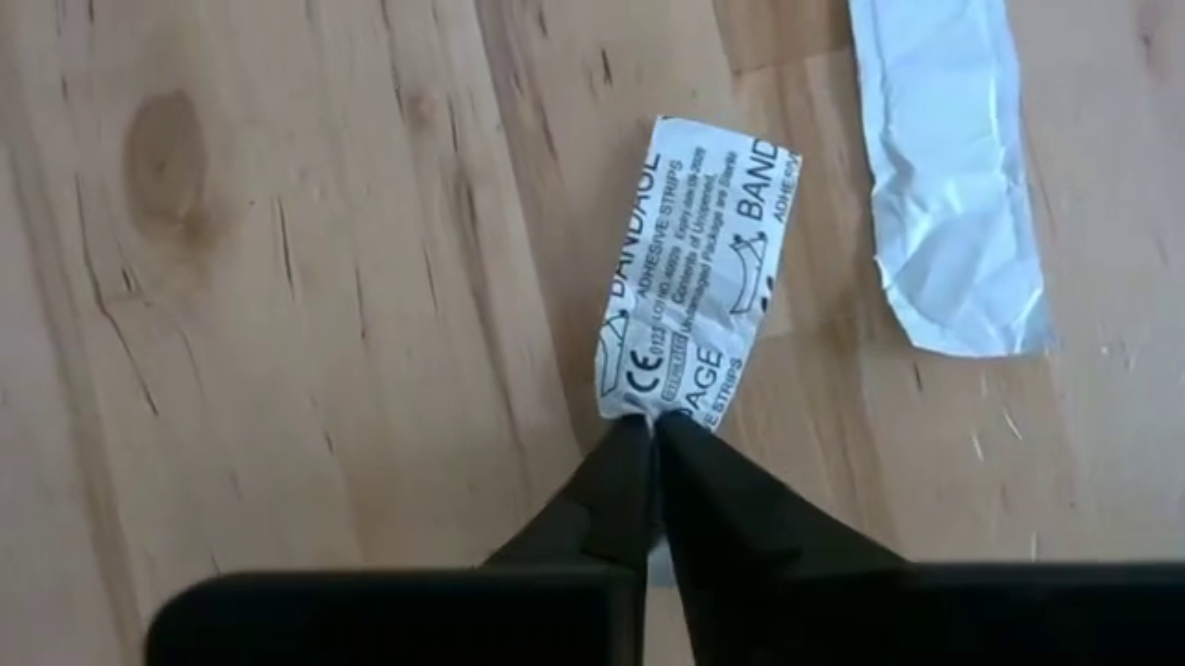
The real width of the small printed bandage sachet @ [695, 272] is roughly 2.1 centimetres.
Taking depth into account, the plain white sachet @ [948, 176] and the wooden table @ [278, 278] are 9.3 centimetres apart.
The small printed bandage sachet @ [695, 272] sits 8.2 centimetres from the camera.
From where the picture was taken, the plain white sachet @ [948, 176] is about 8.1 centimetres away.
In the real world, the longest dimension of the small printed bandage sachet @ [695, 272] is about 4.1 centimetres.
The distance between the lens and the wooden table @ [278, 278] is 8.3 centimetres.
